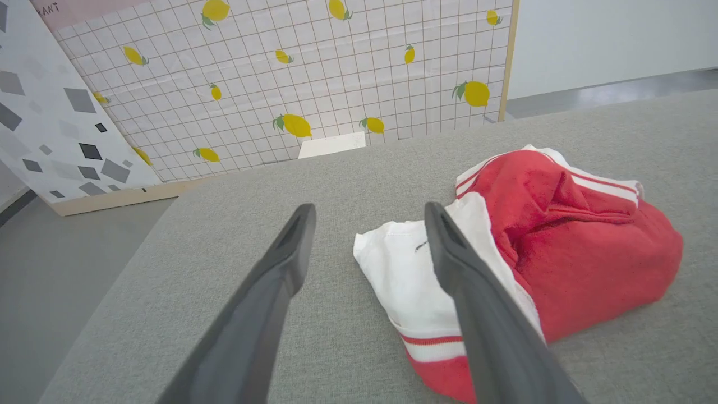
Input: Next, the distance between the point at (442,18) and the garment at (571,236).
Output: 0.76 m
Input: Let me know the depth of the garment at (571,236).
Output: 0.16 m
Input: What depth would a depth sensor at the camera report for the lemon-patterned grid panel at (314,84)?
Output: 0.83 m
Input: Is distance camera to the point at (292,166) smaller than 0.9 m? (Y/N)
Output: Y
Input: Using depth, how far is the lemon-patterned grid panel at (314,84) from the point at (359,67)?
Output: 0.15 m
